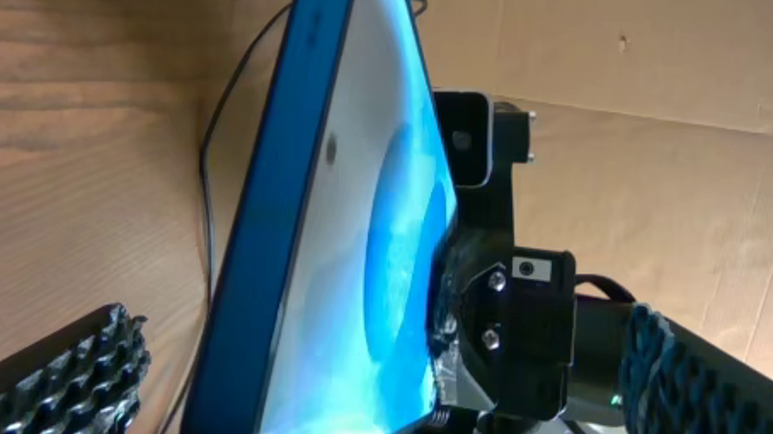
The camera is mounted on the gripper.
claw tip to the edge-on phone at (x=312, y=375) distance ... 0.03m
